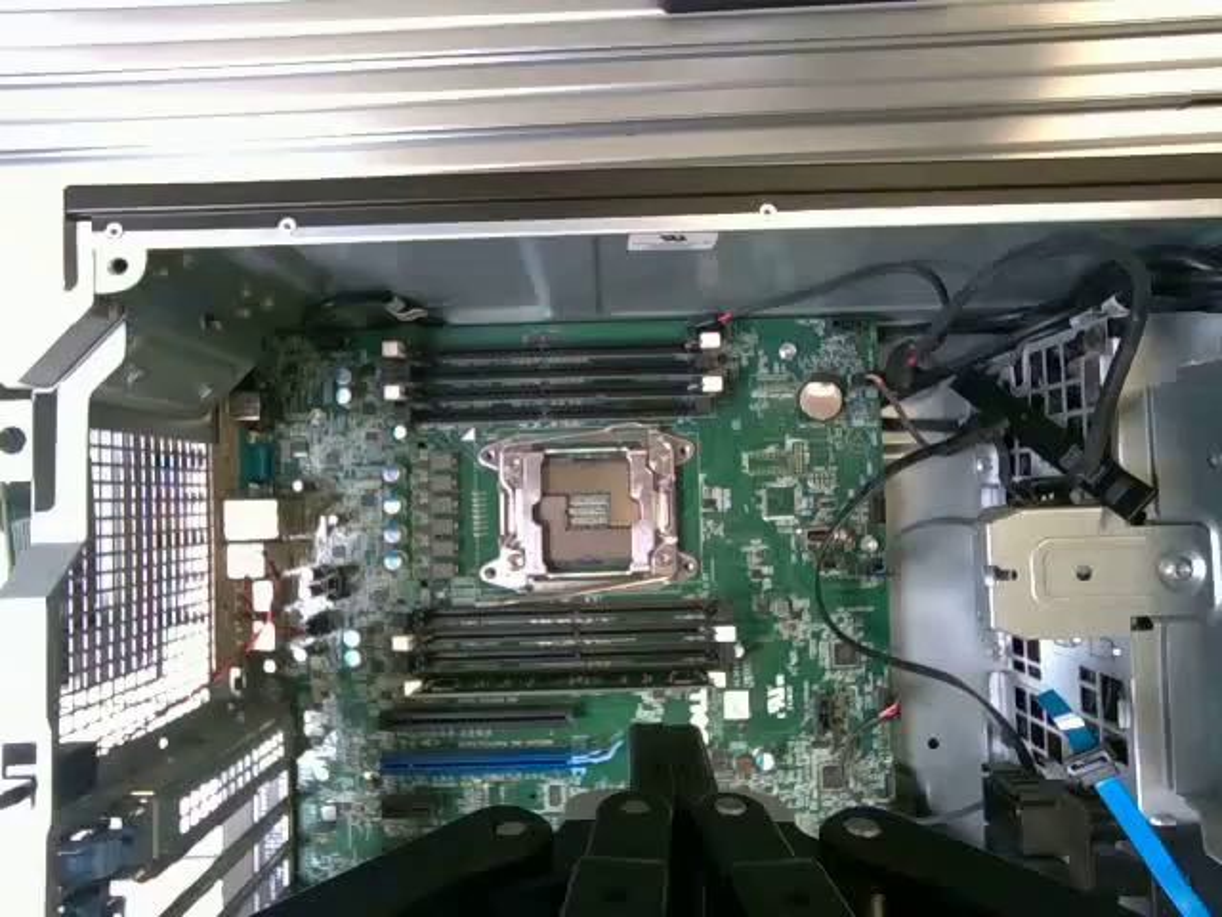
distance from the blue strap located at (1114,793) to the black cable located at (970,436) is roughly 13.7cm
